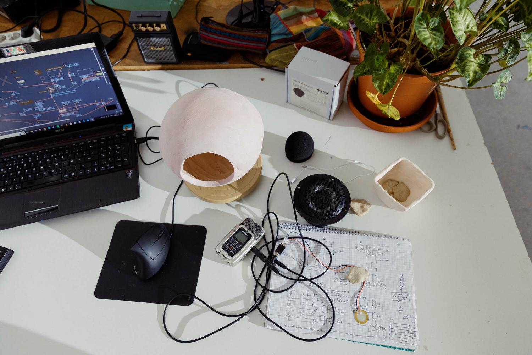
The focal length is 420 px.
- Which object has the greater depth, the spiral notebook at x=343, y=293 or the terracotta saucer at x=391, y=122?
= terracotta saucer
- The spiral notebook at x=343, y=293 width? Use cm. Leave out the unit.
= 29.4
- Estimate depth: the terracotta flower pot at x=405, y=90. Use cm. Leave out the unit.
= 90.2
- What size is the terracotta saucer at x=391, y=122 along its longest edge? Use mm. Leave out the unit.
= 194
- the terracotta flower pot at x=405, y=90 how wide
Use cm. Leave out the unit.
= 24.0
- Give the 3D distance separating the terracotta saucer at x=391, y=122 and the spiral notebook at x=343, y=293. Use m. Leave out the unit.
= 0.428
